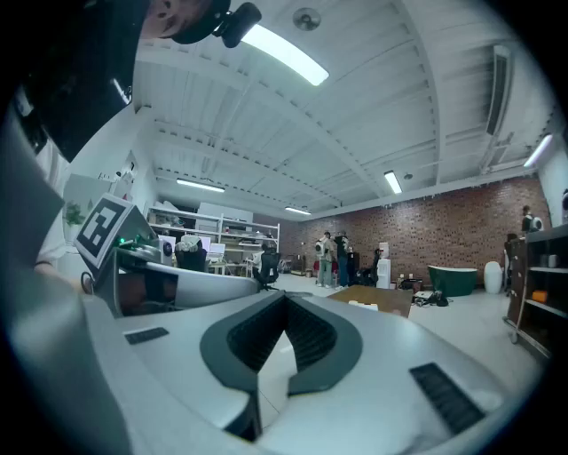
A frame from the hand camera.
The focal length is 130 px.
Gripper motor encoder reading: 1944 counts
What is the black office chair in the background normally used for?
Sitting at a desk

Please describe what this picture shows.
A wide-angle view from a gripper shows a large room with a white ceiling, a brick wall, shelves, furniture and a few people standing in the background.

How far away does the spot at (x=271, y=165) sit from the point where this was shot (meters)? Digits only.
2.82

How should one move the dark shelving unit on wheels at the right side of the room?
Push it slowly and steadily so that the items on its shelves do not fall.

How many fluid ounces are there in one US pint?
16 fluid ounces

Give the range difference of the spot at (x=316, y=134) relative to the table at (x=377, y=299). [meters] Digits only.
0.90

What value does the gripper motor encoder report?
1944 counts

